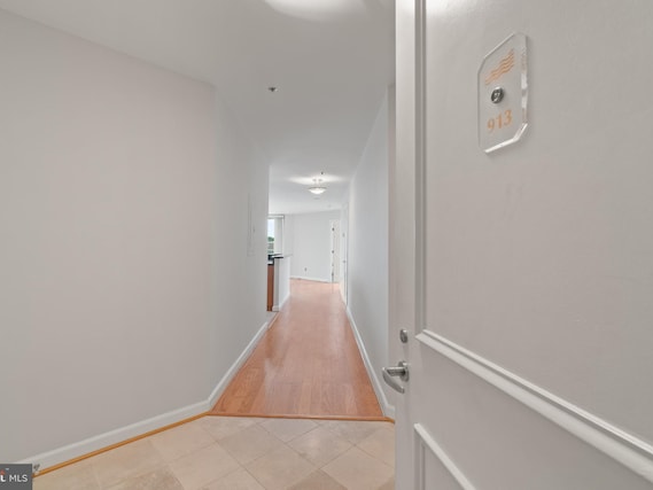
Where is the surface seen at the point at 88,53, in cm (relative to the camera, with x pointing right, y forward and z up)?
(-146, 164, 117)

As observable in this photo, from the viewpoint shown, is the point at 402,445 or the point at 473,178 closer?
the point at 473,178

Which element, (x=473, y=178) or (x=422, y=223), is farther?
(x=422, y=223)

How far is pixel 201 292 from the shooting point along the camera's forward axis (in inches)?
81.9

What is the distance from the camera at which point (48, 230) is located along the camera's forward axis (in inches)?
59.7

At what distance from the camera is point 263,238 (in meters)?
3.94

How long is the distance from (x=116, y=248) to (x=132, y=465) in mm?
1275

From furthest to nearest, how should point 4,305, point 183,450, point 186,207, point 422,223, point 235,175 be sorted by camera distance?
point 235,175 > point 186,207 > point 183,450 > point 4,305 > point 422,223

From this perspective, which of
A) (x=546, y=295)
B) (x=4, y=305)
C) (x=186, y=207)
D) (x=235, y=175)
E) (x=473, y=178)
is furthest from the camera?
(x=235, y=175)

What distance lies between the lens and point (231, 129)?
2523mm

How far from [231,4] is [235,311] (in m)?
2.35

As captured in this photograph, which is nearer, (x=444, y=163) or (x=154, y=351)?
(x=444, y=163)

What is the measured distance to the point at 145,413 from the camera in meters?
1.81

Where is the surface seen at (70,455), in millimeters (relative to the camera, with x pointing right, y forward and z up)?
(-1477, 1541, -1210)

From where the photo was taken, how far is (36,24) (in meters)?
1.48

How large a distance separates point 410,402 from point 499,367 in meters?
0.38

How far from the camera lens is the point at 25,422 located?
4.72 feet

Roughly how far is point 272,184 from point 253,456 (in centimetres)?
471

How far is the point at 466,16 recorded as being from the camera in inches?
21.3

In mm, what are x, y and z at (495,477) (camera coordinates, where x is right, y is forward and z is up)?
(273, 452, -379)

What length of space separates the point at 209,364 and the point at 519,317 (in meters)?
2.23

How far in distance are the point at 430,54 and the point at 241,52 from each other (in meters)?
1.55

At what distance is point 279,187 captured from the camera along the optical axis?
5.87 m
